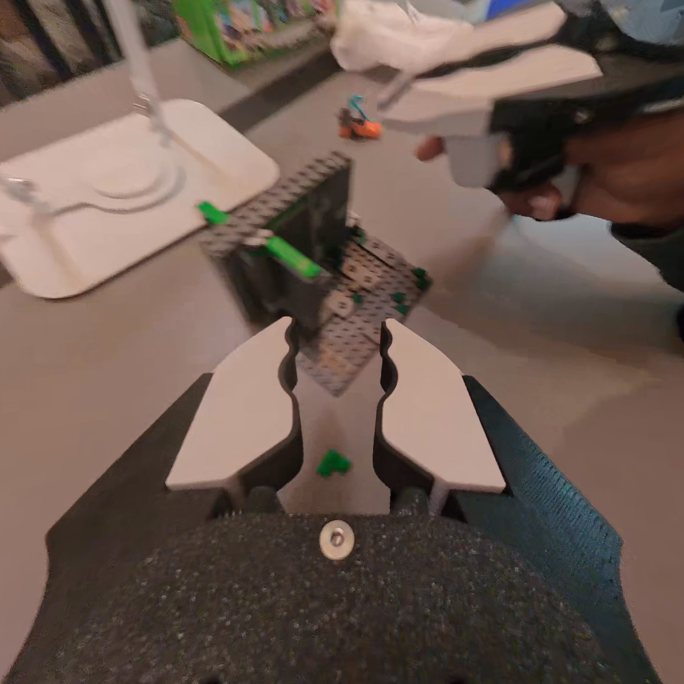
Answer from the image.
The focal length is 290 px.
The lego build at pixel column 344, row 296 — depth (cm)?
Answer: 22.8 cm
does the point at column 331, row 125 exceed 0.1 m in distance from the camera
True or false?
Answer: true
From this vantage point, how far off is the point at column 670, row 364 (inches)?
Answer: 8.9 in
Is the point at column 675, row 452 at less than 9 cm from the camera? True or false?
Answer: false
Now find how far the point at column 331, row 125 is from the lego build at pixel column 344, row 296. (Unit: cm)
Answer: 22.5 cm
